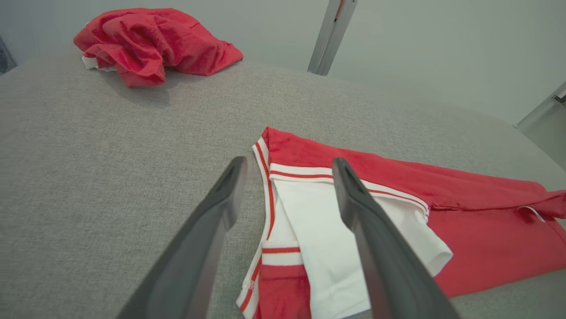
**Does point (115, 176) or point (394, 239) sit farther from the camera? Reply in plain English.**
Of point (115, 176) and point (394, 239), the one with the larger depth is point (115, 176).

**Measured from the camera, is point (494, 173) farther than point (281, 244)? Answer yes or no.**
yes

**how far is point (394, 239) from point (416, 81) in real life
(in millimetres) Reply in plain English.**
Straight-line distance, point (416, 81) to point (394, 239): 893 millimeters.

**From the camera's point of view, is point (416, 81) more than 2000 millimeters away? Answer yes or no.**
no

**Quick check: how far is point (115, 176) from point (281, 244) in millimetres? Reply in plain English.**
The distance from point (115, 176) to point (281, 244) is 157 millimeters.

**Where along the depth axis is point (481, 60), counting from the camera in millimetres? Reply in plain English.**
By my estimate, point (481, 60) is 727 millimeters from the camera.

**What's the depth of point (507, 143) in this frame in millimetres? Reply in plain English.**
Point (507, 143) appears at a camera distance of 429 millimeters.

